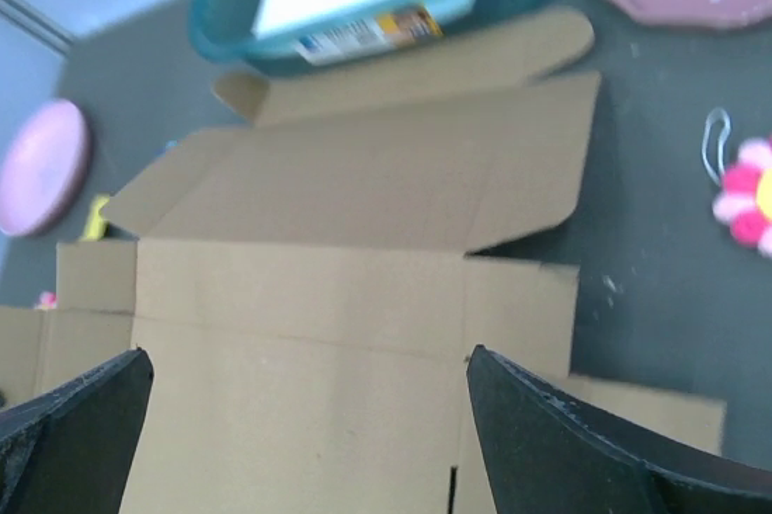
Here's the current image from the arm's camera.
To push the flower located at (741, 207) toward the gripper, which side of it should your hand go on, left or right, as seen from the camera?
right
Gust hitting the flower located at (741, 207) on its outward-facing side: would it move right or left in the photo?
left
